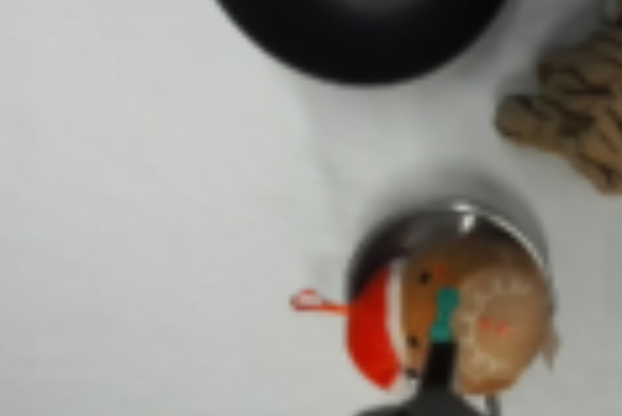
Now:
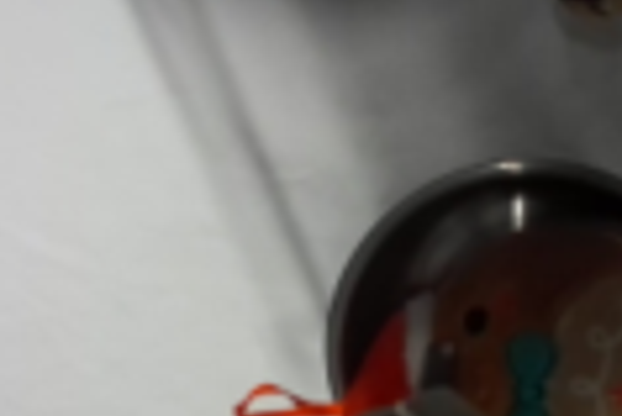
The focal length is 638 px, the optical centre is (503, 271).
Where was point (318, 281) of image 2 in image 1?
[346, 240]
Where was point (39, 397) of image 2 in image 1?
[170, 273]
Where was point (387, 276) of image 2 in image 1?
[384, 245]
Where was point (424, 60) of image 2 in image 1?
[423, 131]
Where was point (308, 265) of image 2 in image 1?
[343, 230]
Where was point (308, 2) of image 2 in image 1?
[366, 90]
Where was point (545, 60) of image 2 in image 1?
[489, 144]
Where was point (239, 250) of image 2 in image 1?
[303, 212]
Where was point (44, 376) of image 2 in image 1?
[176, 262]
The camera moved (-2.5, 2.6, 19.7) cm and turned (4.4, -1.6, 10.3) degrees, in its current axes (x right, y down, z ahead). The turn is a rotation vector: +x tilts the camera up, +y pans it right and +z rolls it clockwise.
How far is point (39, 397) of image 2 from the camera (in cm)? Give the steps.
Match in image 1: (170, 273)
Lens distortion: small
Corrected for the turn = (170, 273) rotated by (-4.4, 1.6, -10.3) degrees = (200, 379)
Shift in x = 200 - 39 = 161 px
Pixels from centre = 200 - 503 = -303 px
Depth = (focal length × move right - pixels from centre × move ahead) / shift = (638 × (-2.5) - (-303) × 19.7) / 161 = (-1595 - (-5969.1)) / 161 = 4374.1 / 161 = 27.2 cm
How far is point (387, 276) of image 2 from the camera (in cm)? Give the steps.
Match in image 1: (384, 245)
Lens distortion: small
Corrected for the turn = (384, 245) rotated by (-4.4, 1.6, -10.3) degrees = (404, 314)
Shift in y = 314 - 276 = 38 px
Pixels from centre = 314 - 271 = 43 px
Depth = (focal length × move down - pixels from centre × move ahead) / shift = (638 × 2.6 - 43 × 19.7) / 38 = (1658.8 - 847.1) / 38 = 811.7 / 38 = 21.4 cm
